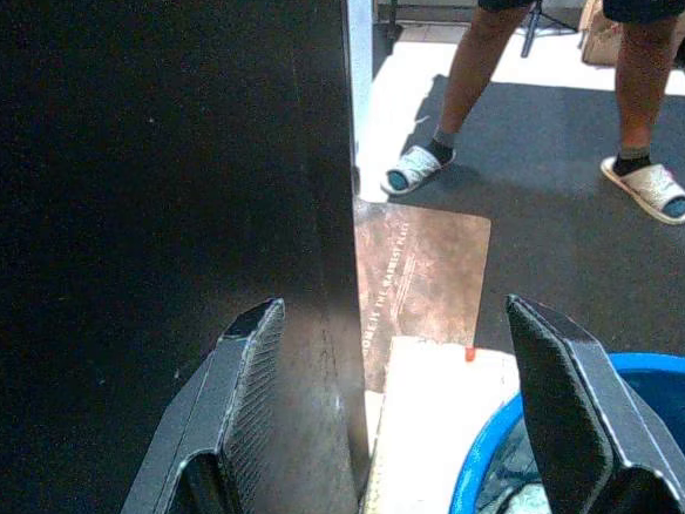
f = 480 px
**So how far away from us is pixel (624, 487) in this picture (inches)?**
Measured from the camera, pixel (624, 487) is 2.7 in away.

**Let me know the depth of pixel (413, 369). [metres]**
Along the camera's viewing axis, pixel (413, 369) is 0.735 m out.

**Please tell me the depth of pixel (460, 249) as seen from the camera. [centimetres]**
From the viewpoint of this photo, pixel (460, 249) is 113.4 cm away.

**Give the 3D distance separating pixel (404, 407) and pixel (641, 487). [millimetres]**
The Euclidean distance from pixel (404, 407) to pixel (641, 487) measures 649 mm.

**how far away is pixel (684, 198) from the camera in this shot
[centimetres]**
Pixel (684, 198) appears at a camera distance of 115.8 cm.

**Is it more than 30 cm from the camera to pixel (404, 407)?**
yes

